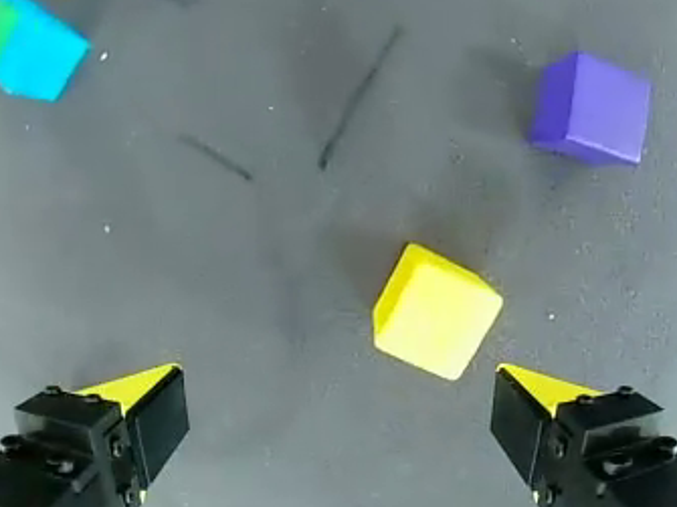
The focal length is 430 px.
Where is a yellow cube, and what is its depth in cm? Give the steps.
Position in the image: (433, 312)
Edges: (408, 362), (458, 267)
Apparent size = √((458 - 408)² + (362 - 267)²) = 107 px
Physical size ≈ 3.2 cm
Distance = focal length · physical size / apparent size = 430 · 3.2 / 107 = 12.9 cm
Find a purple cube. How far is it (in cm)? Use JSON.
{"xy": [591, 106], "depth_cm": 11.2}
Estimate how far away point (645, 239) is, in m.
0.147
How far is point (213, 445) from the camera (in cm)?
16.2
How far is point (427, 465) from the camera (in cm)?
16.1
